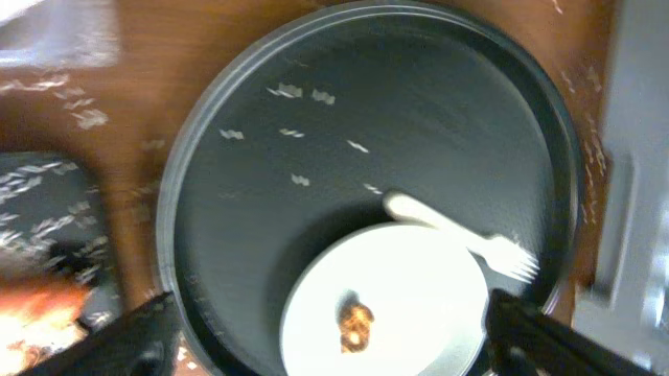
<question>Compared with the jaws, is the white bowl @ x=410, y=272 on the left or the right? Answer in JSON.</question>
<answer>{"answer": "right"}</answer>
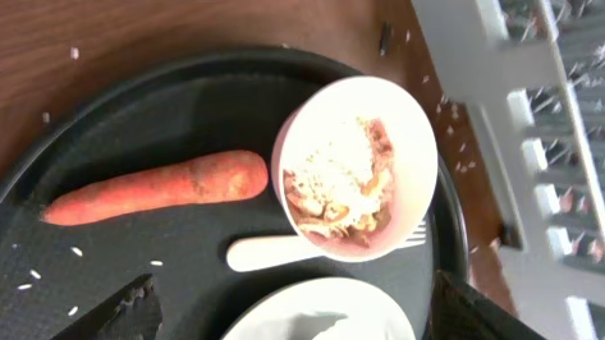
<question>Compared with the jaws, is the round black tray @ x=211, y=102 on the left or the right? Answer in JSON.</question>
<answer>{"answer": "left"}</answer>
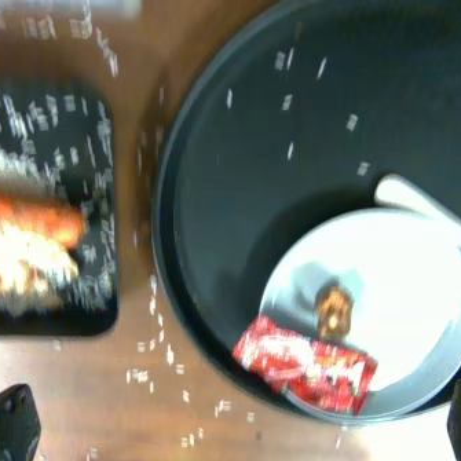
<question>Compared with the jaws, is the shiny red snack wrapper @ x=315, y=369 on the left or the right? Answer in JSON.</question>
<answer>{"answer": "right"}</answer>
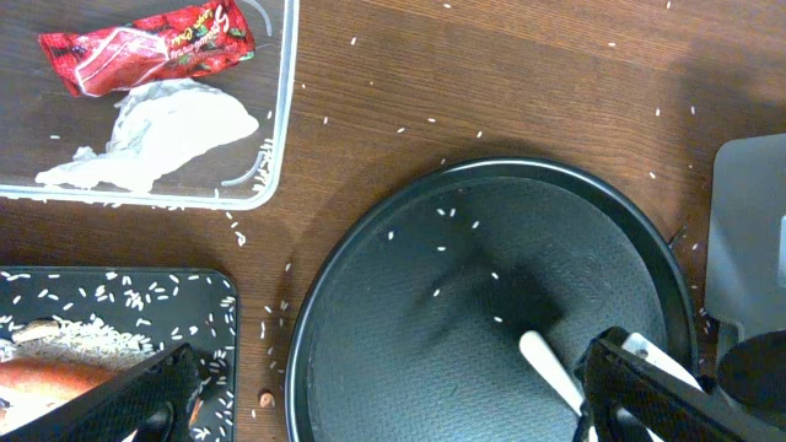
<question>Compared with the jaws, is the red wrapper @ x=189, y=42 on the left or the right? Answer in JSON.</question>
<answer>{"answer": "left"}</answer>
